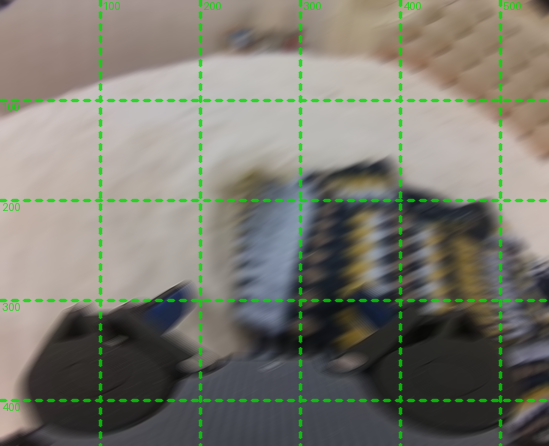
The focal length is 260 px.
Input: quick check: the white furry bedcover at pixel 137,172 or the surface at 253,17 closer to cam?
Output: Going with the white furry bedcover at pixel 137,172.
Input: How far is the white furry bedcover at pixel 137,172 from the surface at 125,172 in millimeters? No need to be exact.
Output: Close to 13 millimetres.
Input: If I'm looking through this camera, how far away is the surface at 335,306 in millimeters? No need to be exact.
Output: It's about 140 millimetres away.
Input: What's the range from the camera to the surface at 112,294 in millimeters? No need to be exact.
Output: Around 129 millimetres.
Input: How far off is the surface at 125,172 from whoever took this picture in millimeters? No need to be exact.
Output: 182 millimetres from the camera.
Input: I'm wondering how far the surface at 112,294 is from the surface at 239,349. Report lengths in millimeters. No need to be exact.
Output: Just about 83 millimetres.
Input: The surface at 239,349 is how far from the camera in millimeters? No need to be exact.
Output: Maybe 124 millimetres.
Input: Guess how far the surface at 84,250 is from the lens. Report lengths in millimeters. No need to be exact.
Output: I'd estimate 143 millimetres.
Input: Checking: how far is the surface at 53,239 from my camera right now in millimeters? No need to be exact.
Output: It's 139 millimetres away.
